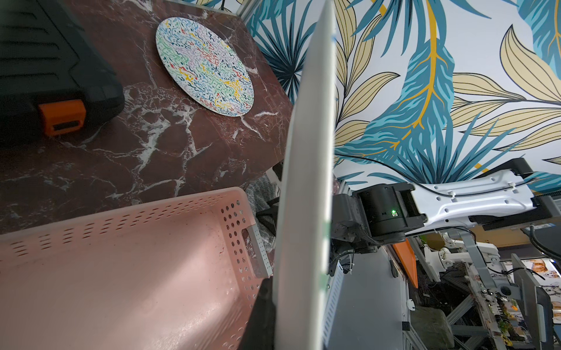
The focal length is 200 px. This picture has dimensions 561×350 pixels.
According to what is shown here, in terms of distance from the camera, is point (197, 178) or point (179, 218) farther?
point (197, 178)

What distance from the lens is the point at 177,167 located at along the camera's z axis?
35.4 centimetres

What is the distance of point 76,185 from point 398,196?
44.8cm

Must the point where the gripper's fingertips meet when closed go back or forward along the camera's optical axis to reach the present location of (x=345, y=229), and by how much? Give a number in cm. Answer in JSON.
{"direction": "forward", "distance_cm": 18.0}

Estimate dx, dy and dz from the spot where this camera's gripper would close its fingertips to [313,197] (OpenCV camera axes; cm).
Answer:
(1.0, -4.4, -3.9)

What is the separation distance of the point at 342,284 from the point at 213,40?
2.454 feet

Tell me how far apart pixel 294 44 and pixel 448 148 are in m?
0.624

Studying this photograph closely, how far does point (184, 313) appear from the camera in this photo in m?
0.283

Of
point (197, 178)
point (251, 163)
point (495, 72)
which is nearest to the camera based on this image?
point (197, 178)

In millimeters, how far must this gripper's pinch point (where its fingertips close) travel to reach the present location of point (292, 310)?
36

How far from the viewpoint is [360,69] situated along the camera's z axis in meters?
0.660

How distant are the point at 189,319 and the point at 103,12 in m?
0.515

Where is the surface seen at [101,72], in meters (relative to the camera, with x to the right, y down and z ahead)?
(-0.223, -0.120, 0.246)

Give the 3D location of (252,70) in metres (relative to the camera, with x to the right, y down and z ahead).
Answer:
(-0.091, -0.318, 0.643)

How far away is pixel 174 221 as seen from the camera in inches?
12.47

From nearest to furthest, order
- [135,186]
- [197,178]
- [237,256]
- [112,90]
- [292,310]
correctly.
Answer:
[292,310], [112,90], [135,186], [237,256], [197,178]

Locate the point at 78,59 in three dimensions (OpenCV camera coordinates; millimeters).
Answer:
(-240, -129, 233)

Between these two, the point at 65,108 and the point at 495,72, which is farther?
the point at 495,72

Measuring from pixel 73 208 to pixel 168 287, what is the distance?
0.500 feet

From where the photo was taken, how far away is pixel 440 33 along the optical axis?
21.25 inches

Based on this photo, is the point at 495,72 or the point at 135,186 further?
the point at 495,72

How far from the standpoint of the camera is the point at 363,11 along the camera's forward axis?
1.958ft

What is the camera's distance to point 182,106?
406 millimetres

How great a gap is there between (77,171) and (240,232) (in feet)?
0.773

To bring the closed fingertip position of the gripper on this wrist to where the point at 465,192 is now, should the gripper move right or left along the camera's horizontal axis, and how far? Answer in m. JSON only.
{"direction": "right", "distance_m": 0.287}

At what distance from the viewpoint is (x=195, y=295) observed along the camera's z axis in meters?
0.300

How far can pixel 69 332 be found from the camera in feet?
0.680
